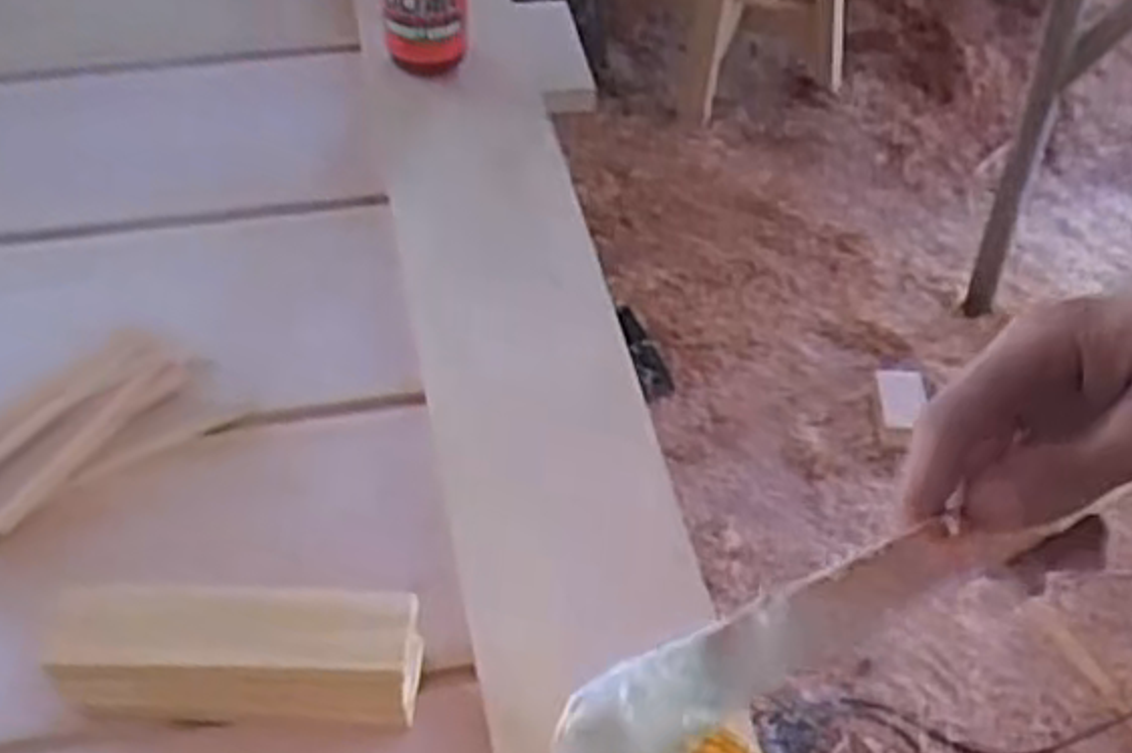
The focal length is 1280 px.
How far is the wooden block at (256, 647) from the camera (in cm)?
67.5
